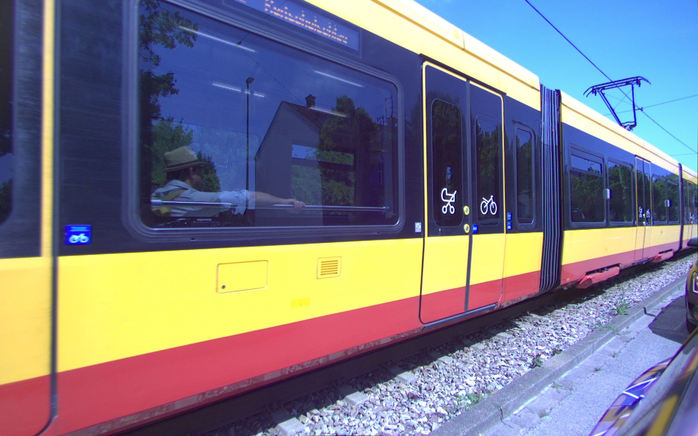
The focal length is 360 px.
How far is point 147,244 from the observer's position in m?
1.80

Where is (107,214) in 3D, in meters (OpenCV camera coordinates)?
(-1.22, 0.00, 1.85)

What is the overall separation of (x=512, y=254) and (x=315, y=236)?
289 centimetres

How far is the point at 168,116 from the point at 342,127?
6.70 feet

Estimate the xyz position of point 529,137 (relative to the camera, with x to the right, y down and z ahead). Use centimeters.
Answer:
(243, -96, 474)

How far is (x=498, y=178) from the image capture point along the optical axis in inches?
161

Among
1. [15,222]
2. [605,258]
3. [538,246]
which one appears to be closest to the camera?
[15,222]

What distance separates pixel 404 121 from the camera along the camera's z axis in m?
3.08

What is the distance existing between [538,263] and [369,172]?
3.15m

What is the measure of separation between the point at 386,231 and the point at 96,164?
199 centimetres

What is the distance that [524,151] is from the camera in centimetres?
474

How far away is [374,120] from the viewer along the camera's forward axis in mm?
2947

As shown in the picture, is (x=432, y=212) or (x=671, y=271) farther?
(x=671, y=271)

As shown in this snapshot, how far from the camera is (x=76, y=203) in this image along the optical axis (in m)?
1.71

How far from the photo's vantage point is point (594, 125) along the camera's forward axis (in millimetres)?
6379

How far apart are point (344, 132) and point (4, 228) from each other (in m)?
2.80

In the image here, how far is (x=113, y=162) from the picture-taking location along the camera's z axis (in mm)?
1920

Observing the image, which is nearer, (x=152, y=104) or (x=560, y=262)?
(x=152, y=104)

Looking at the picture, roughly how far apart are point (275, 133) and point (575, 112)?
476cm

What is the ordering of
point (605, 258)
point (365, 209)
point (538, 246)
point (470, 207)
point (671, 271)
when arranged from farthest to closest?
1. point (671, 271)
2. point (605, 258)
3. point (538, 246)
4. point (470, 207)
5. point (365, 209)

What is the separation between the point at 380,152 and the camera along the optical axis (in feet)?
9.51

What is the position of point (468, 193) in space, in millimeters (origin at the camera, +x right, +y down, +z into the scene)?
(1283, -205, 3728)

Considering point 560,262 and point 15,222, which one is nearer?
point 15,222
